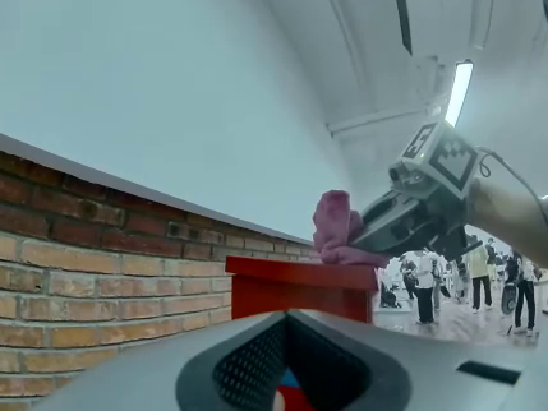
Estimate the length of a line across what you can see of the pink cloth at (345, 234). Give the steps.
True span ≈ 6.2 cm
Opposite edges: (319, 252), (361, 225)
Apparent span = sqrt((361 - 319)^2 + (252 - 225)^2) = 50 px
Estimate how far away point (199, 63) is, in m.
0.518
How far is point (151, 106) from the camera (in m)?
0.380
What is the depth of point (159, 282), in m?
0.473
